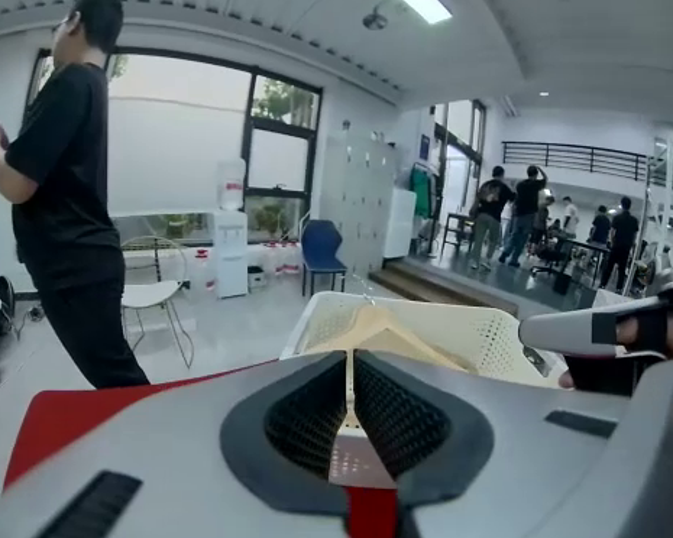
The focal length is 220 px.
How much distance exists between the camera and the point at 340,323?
378 mm

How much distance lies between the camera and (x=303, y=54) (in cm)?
182.4

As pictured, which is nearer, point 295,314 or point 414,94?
point 295,314

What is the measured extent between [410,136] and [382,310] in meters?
3.993

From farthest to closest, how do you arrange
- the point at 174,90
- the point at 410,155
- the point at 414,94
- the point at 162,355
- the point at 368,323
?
1. the point at 410,155
2. the point at 414,94
3. the point at 174,90
4. the point at 162,355
5. the point at 368,323

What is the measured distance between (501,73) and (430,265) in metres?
2.789

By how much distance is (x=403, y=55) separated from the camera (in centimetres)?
181.3

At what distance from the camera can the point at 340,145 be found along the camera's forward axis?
7.461 feet

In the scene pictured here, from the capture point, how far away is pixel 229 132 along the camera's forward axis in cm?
210.7

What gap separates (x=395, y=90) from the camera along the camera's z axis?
269.2 cm

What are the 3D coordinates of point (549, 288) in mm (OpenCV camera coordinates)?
(3199, 397, 2500)

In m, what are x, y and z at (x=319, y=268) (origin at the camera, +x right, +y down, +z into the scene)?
(-0.162, -0.005, 2.039)

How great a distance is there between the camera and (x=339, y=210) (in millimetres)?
2461

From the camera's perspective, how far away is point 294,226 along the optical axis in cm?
302.4

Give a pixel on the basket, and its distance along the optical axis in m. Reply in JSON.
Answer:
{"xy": [502, 336], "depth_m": 0.334}

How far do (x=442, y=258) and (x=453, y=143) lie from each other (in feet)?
10.669

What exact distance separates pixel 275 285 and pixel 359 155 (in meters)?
1.820

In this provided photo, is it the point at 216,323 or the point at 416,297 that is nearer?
the point at 216,323

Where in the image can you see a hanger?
[387, 336]
